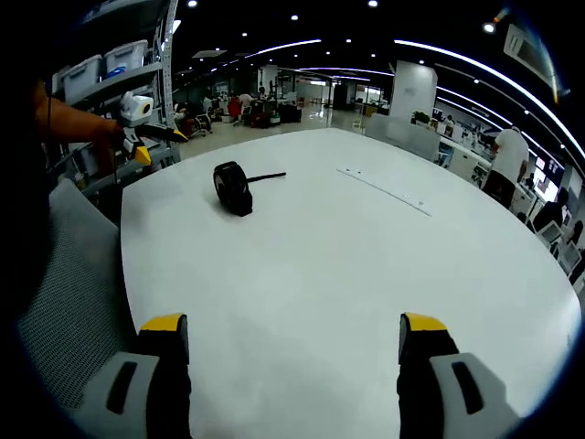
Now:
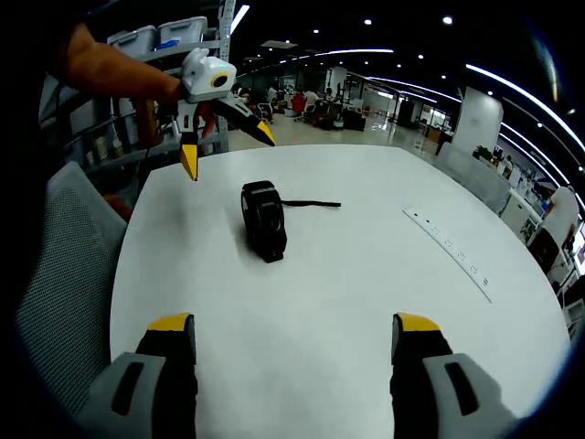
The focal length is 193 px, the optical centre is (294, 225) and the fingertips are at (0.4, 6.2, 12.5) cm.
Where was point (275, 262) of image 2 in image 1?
[247, 216]
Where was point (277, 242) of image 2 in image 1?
[246, 201]
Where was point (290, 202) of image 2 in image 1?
[248, 179]
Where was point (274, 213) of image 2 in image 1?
[241, 179]
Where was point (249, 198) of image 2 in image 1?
[222, 173]
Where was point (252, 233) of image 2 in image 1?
[227, 200]
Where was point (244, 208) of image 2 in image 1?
[218, 183]
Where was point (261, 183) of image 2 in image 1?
[228, 163]
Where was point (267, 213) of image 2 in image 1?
[236, 179]
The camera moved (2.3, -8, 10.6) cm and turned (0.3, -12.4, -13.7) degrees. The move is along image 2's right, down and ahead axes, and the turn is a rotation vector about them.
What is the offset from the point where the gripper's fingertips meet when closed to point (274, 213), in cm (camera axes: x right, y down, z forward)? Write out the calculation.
In image 1: (241, 179)
Lens distortion: too large to triangulate
Depth ≈ 23.8 cm
Right of the camera = (x - centre x) · depth / focal length = (274 - 294) · 23.8 / 193 = -2.5 cm
Down from the camera = (y - centre y) · depth / focal length = (213 - 225) · 23.8 / 193 = -1.5 cm
From the fingertips = (right, down, depth) - fingertips = (-2.5, -1.5, 23.8) - (0.4, 6.2, 12.5) = (-2.9, -7.7, 11.3) cm
Would the fingertips close on that exact spot? no
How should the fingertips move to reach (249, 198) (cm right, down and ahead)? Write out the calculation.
In image 1: (222, 173)
Lens distortion: too large to triangulate
Depth ≈ 24.1 cm
Right of the camera ≈ -5.7 cm
Down from the camera ≈ -3.5 cm
From the fingertips = (right, down, depth) - fingertips = (-5.7, -3.5, 24.1) - (0.4, 6.2, 12.5) = (-6.1, -9.7, 11.6) cm
Would the fingertips close on that exact spot? no
